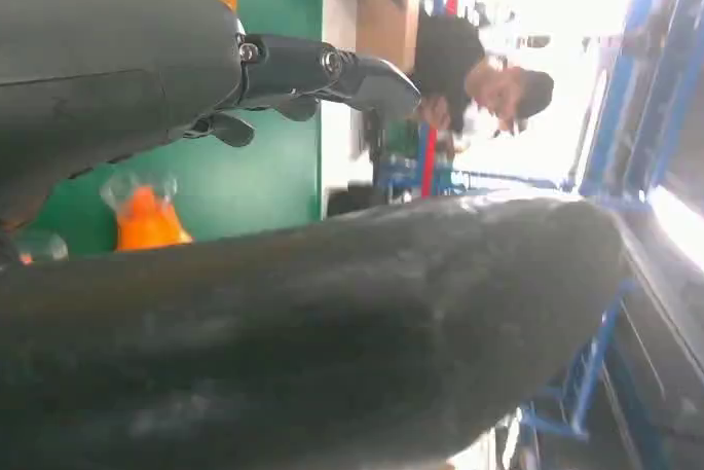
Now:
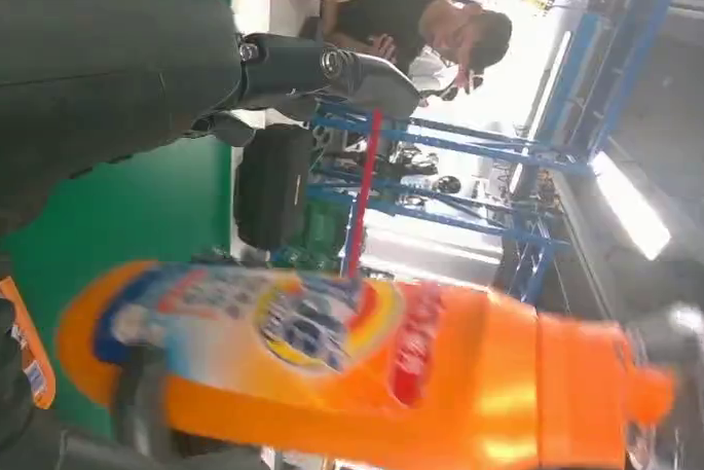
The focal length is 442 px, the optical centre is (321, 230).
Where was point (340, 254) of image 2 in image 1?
hidden
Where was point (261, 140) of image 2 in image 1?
[343, 199]
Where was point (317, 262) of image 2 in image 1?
hidden
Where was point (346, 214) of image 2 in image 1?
hidden
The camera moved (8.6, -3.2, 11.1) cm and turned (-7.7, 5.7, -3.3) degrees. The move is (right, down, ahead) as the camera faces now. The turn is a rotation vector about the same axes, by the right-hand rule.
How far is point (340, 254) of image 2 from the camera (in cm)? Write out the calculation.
Match in image 1: hidden, so can't triangulate
Estimated depth ≈ 324.2 cm
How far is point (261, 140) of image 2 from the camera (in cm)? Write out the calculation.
Match in image 1: (343, 199)
Lens distortion: small
With the camera's turn undone = (343, 199) rotated by (7.7, -5.7, 3.3) degrees = (302, 138)
Disparity in x = 302 - 261 = 41 px
Pixels from centre = 302 - 321 = -19 px
Depth = (focal length * move right - pixels from centre * move ahead) / disparity = (442 * 8.6 - (-19) * 11.1) / 41 = (3801.2 - (-210.9)) / 41 = 4012.1 / 41 = 97.9 cm
